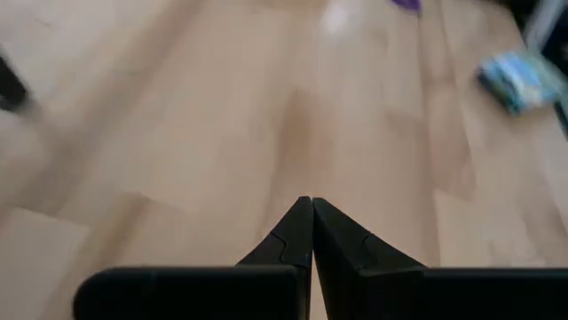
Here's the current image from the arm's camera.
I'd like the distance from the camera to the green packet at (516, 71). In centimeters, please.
around 34.1 cm

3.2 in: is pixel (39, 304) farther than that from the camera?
yes

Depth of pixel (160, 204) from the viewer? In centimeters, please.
around 18.0 cm

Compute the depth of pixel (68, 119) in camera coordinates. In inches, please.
around 7.6 in

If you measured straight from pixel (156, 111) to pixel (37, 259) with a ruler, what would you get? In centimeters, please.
around 11.4 cm

